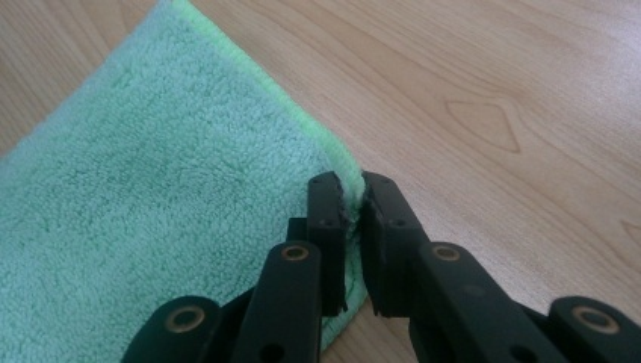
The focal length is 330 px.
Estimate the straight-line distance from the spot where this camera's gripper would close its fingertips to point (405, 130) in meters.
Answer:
0.04

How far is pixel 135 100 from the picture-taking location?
0.11 metres

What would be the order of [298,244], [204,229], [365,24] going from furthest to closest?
[365,24], [204,229], [298,244]

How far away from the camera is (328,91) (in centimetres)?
13.0

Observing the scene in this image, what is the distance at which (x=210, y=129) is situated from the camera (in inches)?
4.10

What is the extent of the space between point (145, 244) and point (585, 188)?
0.464 ft

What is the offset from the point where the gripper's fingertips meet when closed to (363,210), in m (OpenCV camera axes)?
(0.003, 0.002, -0.023)

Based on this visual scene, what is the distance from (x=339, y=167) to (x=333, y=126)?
34 mm

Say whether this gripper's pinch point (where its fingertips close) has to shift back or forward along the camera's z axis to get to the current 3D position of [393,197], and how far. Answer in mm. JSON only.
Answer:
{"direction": "back", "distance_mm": 31}

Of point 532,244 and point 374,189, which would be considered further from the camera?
point 532,244

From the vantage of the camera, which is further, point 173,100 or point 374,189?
point 173,100

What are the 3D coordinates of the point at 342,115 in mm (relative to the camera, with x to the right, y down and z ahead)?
(9, -25, 126)

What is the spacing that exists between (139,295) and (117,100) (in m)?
0.07

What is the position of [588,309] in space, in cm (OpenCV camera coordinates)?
(4.5, 2.1, 5.4)

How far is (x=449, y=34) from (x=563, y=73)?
4.5cm

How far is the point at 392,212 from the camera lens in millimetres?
75

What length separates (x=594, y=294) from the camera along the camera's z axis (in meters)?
0.10

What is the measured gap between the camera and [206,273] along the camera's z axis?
0.09 metres

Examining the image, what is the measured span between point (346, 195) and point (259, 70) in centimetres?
5.5

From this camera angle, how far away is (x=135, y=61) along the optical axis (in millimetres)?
120

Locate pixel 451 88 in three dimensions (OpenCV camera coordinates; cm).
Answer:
(5.1, -3.6, 12.7)

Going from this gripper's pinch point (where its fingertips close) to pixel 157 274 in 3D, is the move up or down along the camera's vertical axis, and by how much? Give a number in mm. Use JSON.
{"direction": "down", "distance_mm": 19}

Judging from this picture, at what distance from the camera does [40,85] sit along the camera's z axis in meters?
0.14

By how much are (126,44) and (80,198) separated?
2.57 inches

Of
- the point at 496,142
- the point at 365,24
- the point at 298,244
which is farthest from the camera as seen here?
the point at 365,24

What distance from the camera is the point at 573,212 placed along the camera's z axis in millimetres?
108

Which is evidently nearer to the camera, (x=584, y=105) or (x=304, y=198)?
(x=304, y=198)
